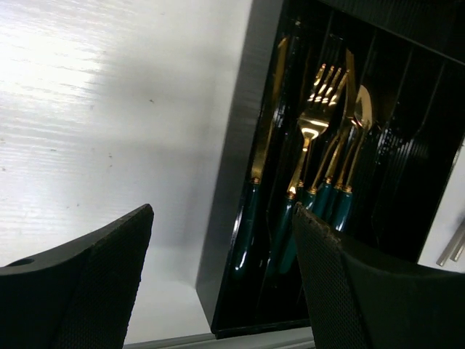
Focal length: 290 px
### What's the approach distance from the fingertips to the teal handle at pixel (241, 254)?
2.1 cm

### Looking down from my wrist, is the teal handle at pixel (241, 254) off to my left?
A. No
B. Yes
A

